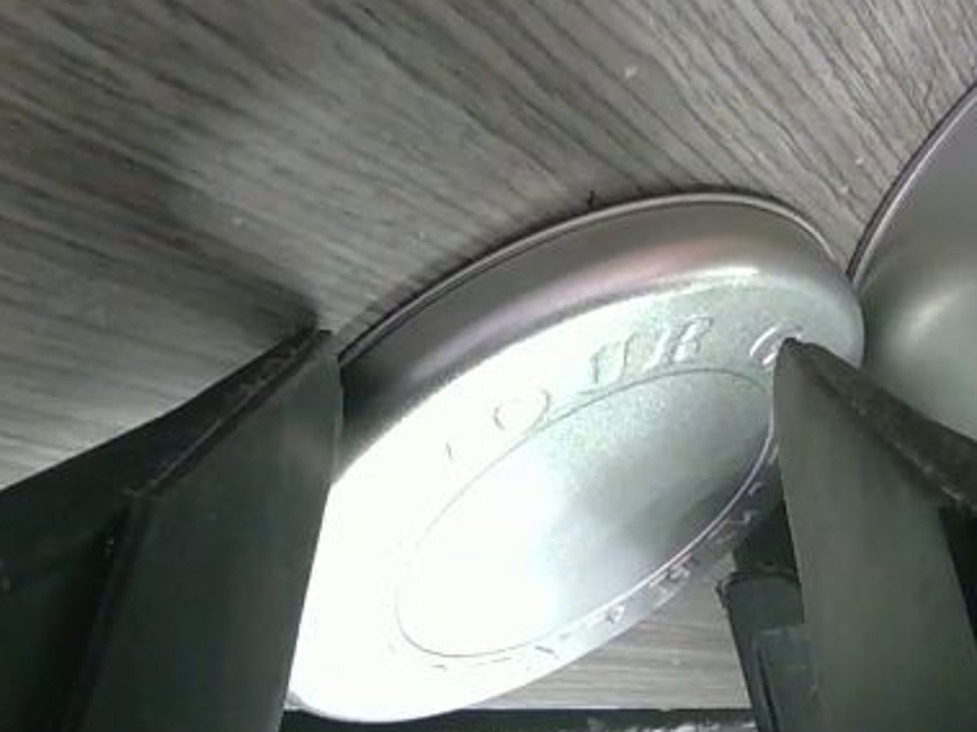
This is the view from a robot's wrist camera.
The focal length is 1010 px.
Could you estimate how far the lid at <558, 452> is from the fingertips of the gripper?
(1) 0.2 inches (2) 0.1 inches (3) 1.2 inches (4) 0.5 inches
3
